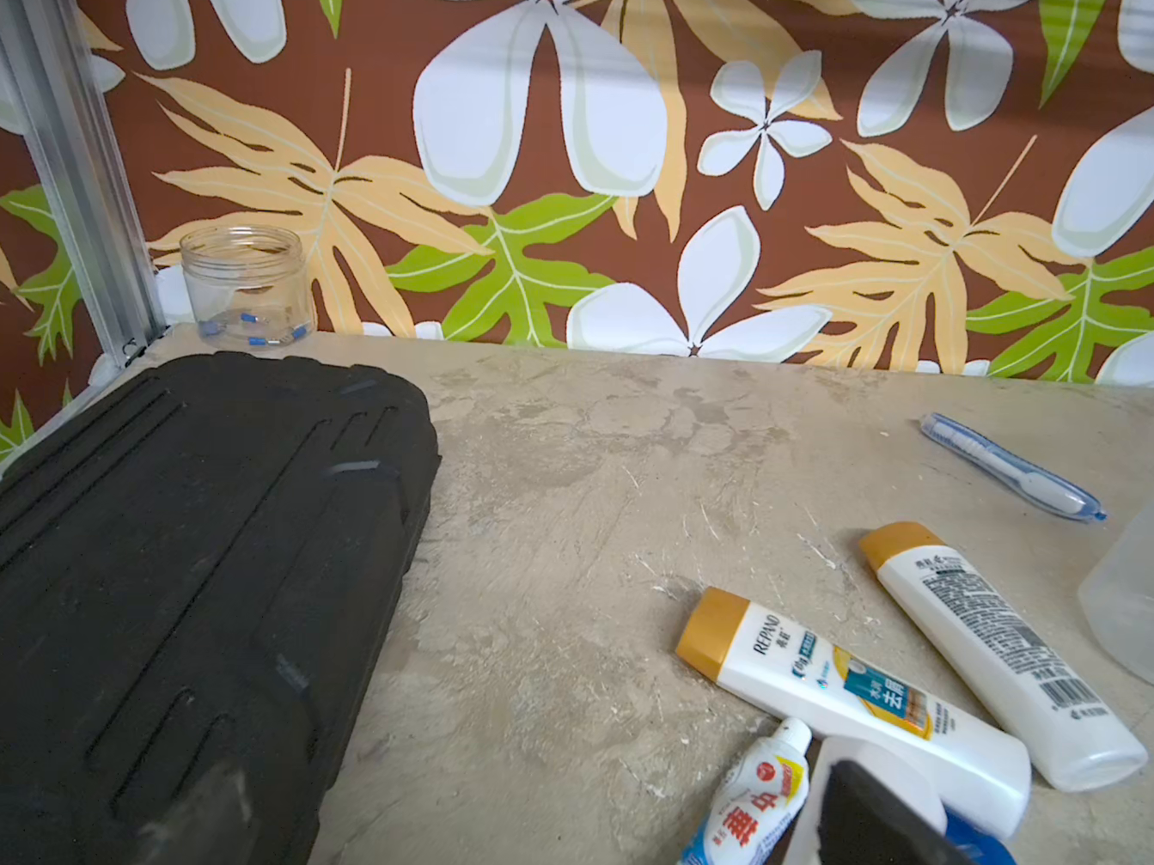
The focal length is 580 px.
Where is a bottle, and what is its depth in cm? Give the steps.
Position in the image: (1047, 705)
Opposite edges: (967, 683), (1029, 627)
Size in pixels = sqrt((1029 - 967)^2 + (683 - 627)^2) = 84 px
Real size: about 3.4 cm
Depth = focal length * real size / size in pixels = 580 * 3.4 / 84 = 23.5 cm
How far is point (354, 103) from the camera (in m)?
0.41
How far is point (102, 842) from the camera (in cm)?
12.1
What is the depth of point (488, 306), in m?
0.49
